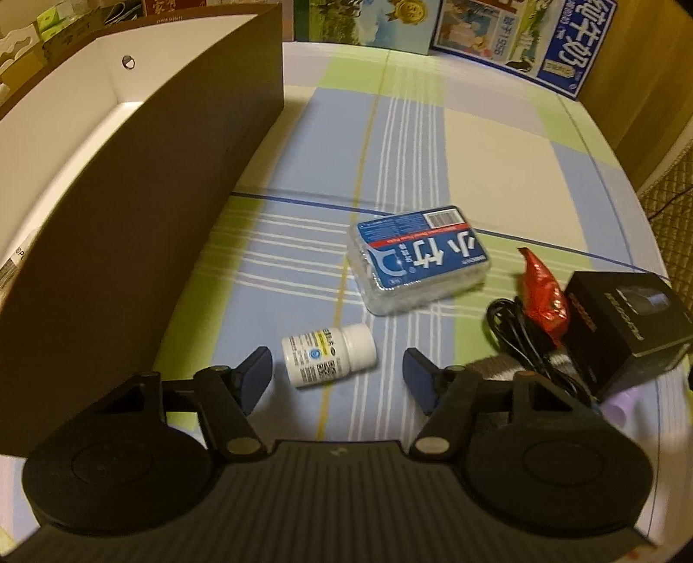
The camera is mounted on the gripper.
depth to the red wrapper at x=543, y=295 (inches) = 7
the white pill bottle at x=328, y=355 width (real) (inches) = 1
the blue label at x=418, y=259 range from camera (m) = 0.19
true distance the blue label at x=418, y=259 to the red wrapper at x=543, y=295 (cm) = 9
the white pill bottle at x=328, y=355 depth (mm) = 158
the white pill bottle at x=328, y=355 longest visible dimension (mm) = 47
